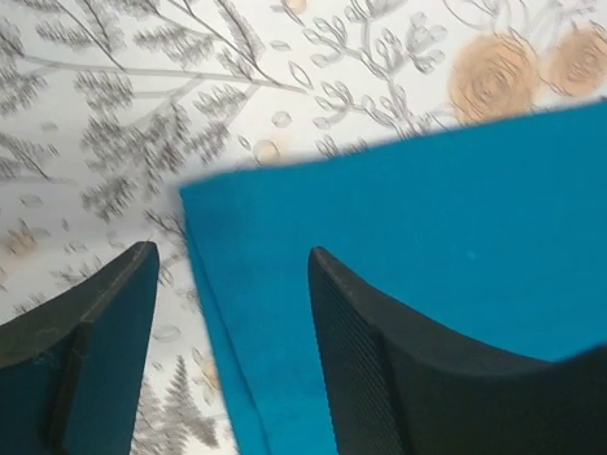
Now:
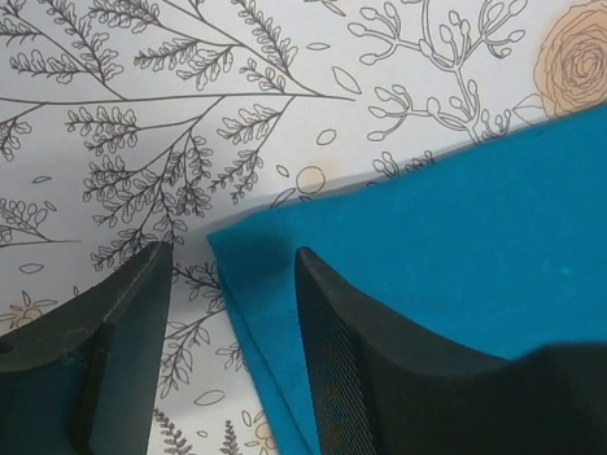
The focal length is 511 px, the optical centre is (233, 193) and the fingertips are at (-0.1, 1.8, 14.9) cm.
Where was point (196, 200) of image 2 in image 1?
[172, 158]
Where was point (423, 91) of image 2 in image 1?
[361, 91]
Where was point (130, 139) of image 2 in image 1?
[123, 101]
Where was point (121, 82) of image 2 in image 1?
[122, 55]
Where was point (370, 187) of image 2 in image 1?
[315, 164]
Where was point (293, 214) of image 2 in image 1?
[252, 180]
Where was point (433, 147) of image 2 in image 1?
[367, 136]
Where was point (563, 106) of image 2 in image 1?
[472, 117]
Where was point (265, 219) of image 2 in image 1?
[228, 181]
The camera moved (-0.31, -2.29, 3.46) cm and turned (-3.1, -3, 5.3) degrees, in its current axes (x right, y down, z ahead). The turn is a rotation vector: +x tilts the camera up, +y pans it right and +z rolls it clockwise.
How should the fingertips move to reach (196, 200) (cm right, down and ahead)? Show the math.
Same point in image 1: (172, 158)
Lens distortion: small
Corrected for the turn = (172, 158) rotated by (3.1, 3, -5.3) degrees = (194, 135)
Disparity in y = 135 - 200 = -65 px
Pixels from centre = 135 - 193 = -58 px
Depth = (focal length * move down - pixels from centre * move ahead) / disparity = (511 * (-2.29) - (-58) * 3.46) / (-65) = (-1170.19 - (-200.68)) / (-65) = -969.51 / (-65) = 14.9 cm
Right of the camera = (x - centre x) * depth / focal length = (196 - 233) * 14.9 / 511 = -1.1 cm
Down from the camera = (y - centre y) * depth / focal length = (200 - 193) * 14.9 / 511 = 0.2 cm
Offset = (right, down, depth) - fingertips = (-1.1, 0.2, 14.9) - (-0.1, 1.8, 14.9) = (-1.0, -1.6, 0.0) cm
Between the fingers? maybe
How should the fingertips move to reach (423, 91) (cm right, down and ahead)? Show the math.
Same point in image 1: (361, 91)
Lens distortion: small
Corrected for the turn = (361, 91) rotated by (3.1, 3, -5.3) degrees = (380, 47)
Disparity in y = 47 - 91 = -44 px
Pixels from centre = 47 - 193 = -146 px
Depth = (focal length * move down - pixels from centre * move ahead) / disparity = (511 * (-2.29) - (-146) * 3.46) / (-44) = (-1170.19 - (-505.16)) / (-44) = -665.03 / (-44) = 15.1 cm
Right of the camera = (x - centre x) * depth / focal length = (423 - 233) * 15.1 / 511 = 5.6 cm
Down from the camera = (y - centre y) * depth / focal length = (91 - 193) * 15.1 / 511 = -3.0 cm
Offset = (right, down, depth) - fingertips = (5.6, -3.0, 15.1) - (-0.1, 1.8, 14.9) = (5.7, -4.8, 0.2) cm
Between the fingers? no
